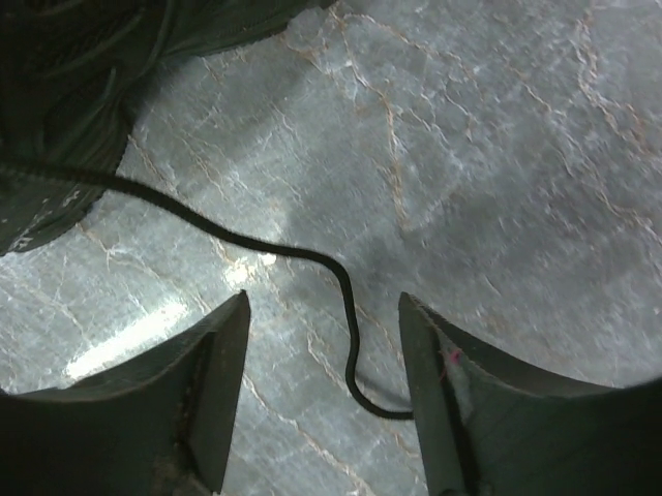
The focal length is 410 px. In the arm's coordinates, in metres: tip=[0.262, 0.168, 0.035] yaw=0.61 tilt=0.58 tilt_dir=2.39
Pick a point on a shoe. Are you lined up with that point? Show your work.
Shoe: pixel (74, 56)
Going straight down, the gripper lands at: (331, 281)
Error right in the image ≈ -0.047 m
Error up in the image ≈ 0.079 m
Image right, in the arm's axes = (cos(yaw), sin(yaw)) = (cos(0.61), sin(0.61)) = (0.820, 0.573)
Image up, in the arm's axes = (-sin(yaw), cos(yaw)) = (-0.573, 0.820)
Move = error right × image right + error up × image up = -0.047 × (0.820, 0.573) + 0.079 × (-0.573, 0.820) = (-0.084, 0.038) m
Target = tip + move = (0.262, 0.168) + (-0.084, 0.038) = (0.178, 0.206) m
Length of the move = √((-0.084)² + 0.038²) = 0.092 m
Lined up (within 0.02 m)? 0.092 ≥ 0.02, so no
